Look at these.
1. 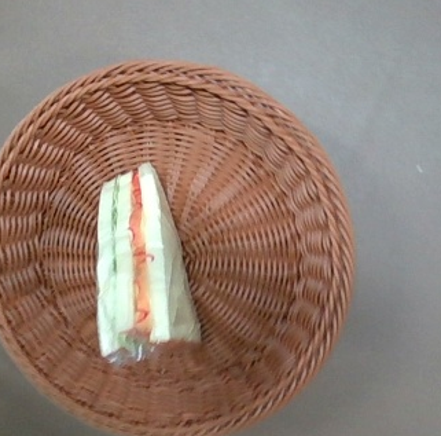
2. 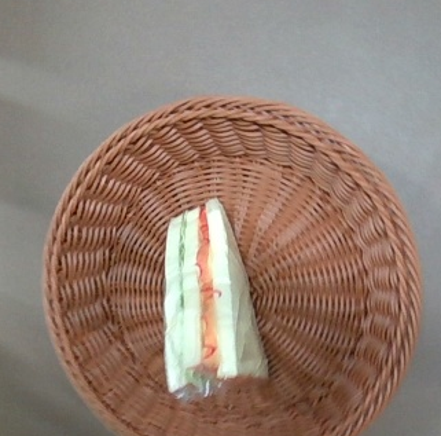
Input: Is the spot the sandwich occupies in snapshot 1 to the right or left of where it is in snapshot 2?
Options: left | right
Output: left
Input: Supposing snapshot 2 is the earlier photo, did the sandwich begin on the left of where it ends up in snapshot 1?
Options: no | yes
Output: no
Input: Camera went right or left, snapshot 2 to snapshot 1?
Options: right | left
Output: right
